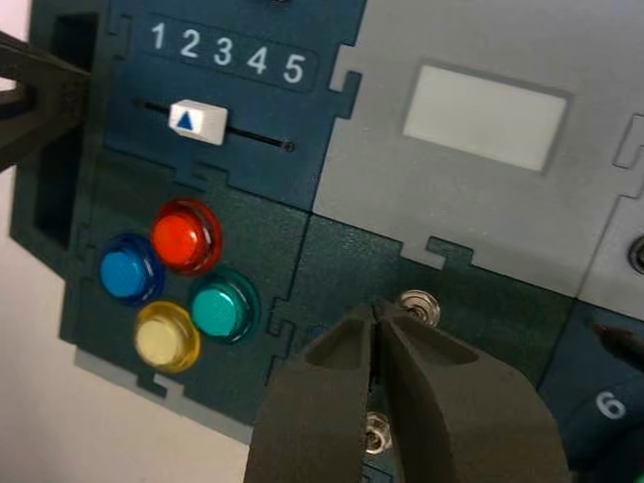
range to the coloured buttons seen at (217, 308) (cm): 17.5
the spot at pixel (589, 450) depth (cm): 14.8
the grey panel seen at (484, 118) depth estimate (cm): 14.2
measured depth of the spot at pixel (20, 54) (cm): 15.3
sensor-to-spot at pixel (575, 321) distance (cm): 14.3
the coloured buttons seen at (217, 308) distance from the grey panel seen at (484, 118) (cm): 12.4
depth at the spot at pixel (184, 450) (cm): 31.0
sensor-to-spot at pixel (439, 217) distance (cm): 15.2
